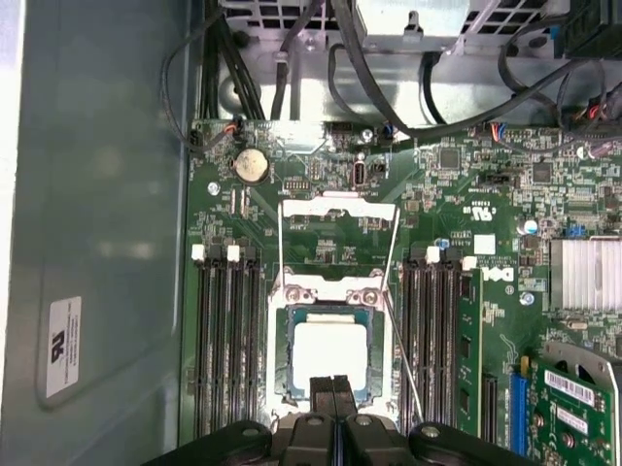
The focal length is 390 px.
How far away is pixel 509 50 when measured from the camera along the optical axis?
0.846 ft

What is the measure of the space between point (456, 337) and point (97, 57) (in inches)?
8.92

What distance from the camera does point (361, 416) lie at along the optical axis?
0.11 meters

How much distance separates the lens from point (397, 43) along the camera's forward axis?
0.17 m

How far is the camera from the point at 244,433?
10.0cm

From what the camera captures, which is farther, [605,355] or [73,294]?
[605,355]

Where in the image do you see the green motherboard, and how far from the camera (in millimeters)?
(457, 194), 239 millimeters

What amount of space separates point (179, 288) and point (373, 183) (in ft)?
0.44

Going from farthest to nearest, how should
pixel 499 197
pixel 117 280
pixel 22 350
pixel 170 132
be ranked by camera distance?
pixel 499 197 → pixel 170 132 → pixel 117 280 → pixel 22 350

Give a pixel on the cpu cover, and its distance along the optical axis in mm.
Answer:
[337, 204], 237 mm

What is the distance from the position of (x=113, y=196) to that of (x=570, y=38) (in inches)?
8.94

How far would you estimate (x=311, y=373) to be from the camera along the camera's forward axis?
0.22 metres

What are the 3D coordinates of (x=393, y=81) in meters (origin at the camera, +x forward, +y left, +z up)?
(0.256, -0.056, 0.104)

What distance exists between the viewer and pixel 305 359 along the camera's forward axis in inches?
8.93

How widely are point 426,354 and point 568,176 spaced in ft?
0.47

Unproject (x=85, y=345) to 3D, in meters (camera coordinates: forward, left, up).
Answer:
(0.138, 0.081, -0.039)

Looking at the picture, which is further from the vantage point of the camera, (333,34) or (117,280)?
(333,34)

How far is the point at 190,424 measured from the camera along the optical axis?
0.762ft

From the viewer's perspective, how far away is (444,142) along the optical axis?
0.24 metres
